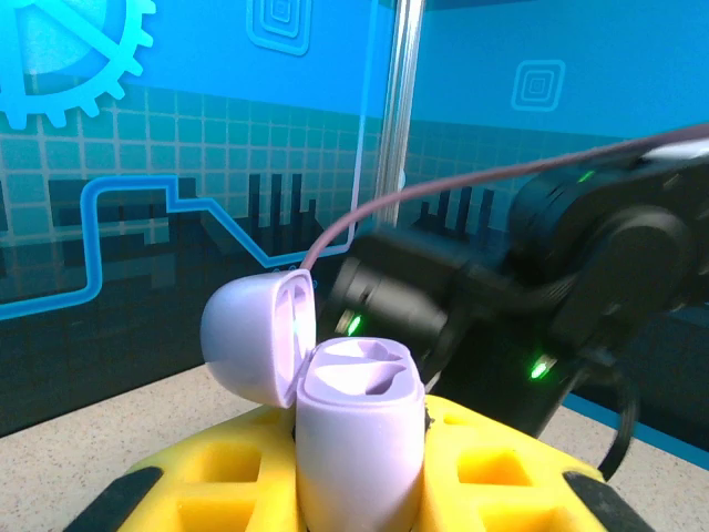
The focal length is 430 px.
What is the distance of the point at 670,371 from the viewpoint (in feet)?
2.033

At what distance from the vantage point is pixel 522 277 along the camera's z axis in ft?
0.673

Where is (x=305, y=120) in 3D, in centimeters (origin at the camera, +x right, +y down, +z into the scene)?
(-8.1, -23.8, 70.7)

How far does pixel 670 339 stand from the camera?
0.614 metres

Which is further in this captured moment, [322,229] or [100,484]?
[322,229]

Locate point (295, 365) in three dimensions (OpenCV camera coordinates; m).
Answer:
(-0.010, 0.017, 0.073)

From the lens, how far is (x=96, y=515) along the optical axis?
5.1 cm

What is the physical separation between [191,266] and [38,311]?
191mm

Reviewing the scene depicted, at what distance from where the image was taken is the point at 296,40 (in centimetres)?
65.4

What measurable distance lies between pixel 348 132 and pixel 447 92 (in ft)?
0.632

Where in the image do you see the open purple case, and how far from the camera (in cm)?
(360, 427), 5.7 cm

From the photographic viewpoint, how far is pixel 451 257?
19.0 cm

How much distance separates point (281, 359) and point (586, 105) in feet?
2.354

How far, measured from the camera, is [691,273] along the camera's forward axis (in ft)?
0.532

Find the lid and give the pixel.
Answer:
(257, 338)

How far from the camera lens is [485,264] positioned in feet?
0.670

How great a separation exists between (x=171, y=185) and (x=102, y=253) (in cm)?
12.1

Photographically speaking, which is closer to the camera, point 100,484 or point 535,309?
point 535,309

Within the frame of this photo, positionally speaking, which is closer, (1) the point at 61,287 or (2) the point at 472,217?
(1) the point at 61,287
